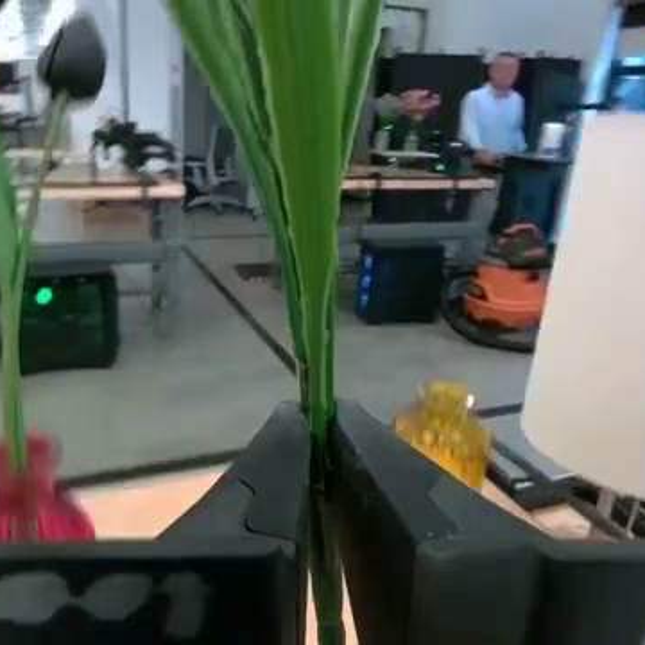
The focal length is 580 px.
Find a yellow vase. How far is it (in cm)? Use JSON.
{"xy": [439, 427], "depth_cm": 35.1}
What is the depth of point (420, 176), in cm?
358.4
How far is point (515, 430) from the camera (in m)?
2.473
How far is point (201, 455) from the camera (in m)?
2.197
